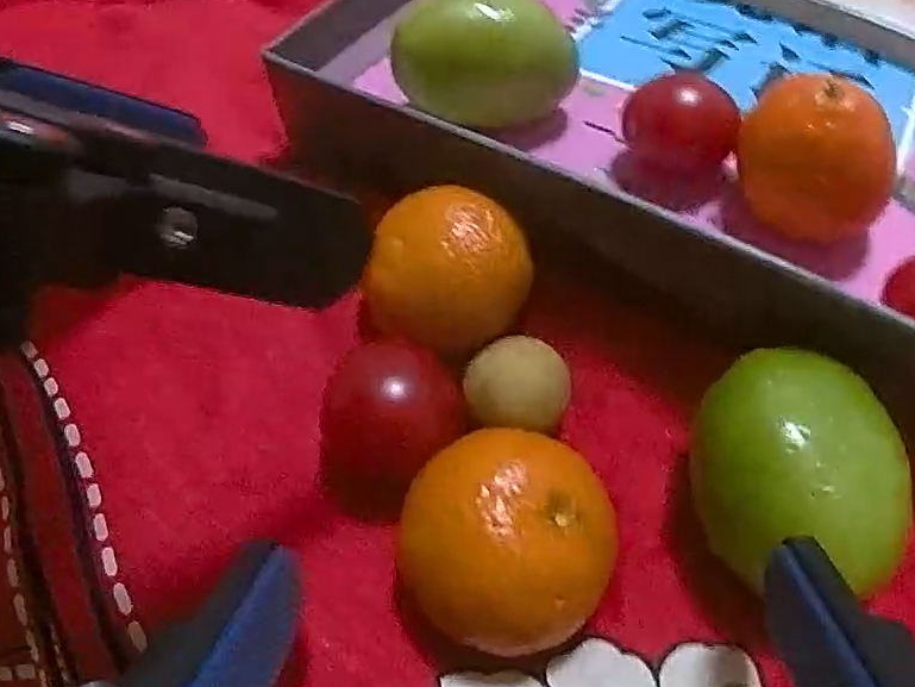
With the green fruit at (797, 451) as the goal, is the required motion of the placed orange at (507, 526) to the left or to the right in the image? Right
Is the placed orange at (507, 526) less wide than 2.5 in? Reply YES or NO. YES
